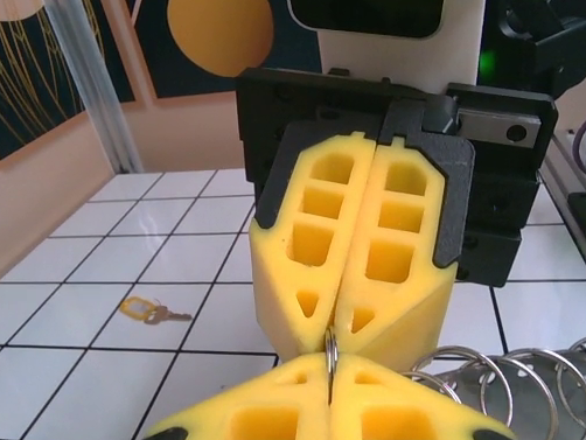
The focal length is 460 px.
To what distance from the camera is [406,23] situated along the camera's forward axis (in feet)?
0.406

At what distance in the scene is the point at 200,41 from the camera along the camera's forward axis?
772mm

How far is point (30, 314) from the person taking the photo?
0.543 metres

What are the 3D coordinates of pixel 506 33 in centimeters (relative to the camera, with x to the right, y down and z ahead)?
(10.1, -8.9, 21.0)

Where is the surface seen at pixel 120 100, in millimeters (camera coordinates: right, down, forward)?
(-315, -219, 861)

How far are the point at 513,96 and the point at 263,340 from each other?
357 mm

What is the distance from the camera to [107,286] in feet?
1.847

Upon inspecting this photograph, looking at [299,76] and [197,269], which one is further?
[197,269]

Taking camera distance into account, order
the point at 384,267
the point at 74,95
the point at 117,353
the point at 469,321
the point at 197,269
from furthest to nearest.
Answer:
the point at 74,95 → the point at 197,269 → the point at 117,353 → the point at 469,321 → the point at 384,267

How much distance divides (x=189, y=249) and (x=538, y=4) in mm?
484

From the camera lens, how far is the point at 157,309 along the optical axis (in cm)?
51.0

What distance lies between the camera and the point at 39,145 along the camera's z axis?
2.421 feet

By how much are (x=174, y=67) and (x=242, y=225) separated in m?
0.351

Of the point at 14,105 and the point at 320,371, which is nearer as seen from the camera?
the point at 320,371

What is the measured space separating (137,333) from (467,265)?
1.323 feet

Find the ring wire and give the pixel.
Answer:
[330,347]

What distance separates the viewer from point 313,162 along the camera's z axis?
123 mm

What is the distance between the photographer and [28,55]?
0.721 meters
